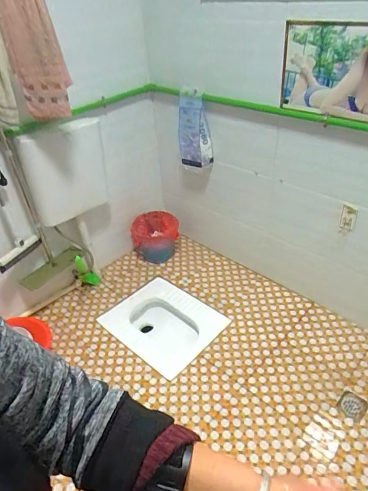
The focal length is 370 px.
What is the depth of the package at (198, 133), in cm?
179.6
